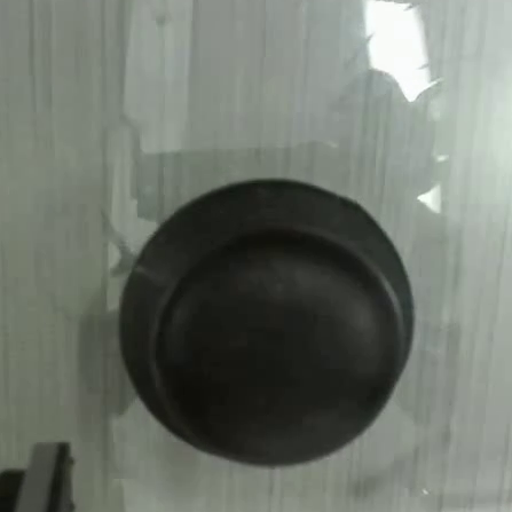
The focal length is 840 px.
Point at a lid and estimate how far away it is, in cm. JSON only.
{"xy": [317, 233], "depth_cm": 15.1}
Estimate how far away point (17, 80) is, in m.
0.193
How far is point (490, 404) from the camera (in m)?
0.203
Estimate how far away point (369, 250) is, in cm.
15.5
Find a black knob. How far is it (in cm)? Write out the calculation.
Position in the image: (267, 296)
Endpoints: (213, 454), (319, 189)
Size in pixels = sqrt((319 - 213)^2 + (454 - 189)^2) = 285 px
Real size ≈ 5.5 cm
Distance from the camera = focal length * real size / size in pixels = 840 * 5.5 / 285 = 16.2 cm
